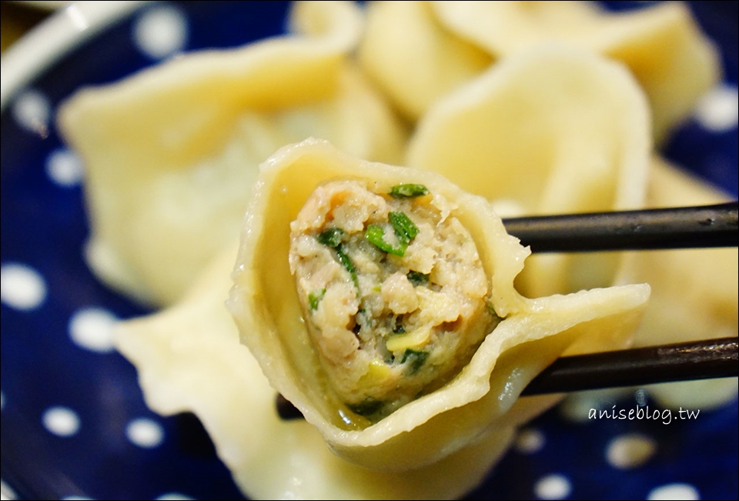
Question: Tell me the distance between the dumpling wrapper at (474, 382) and the dumpling at (345, 265). Use centimeters.
Answer: ~1.9 cm

Question: Compute the depth of the dumpling wrapper at (474, 382) in camera coordinates. Use centimeters.
Answer: ~10.1 cm

Question: Let's figure out how wide the dumpling at (345, 265) is. Use centimeters.
Answer: ~3.9 cm

Question: Before I do anything, I need to know how wide the ground pork filling at (389, 291) is. Use centimeters.
Answer: ~2.0 cm

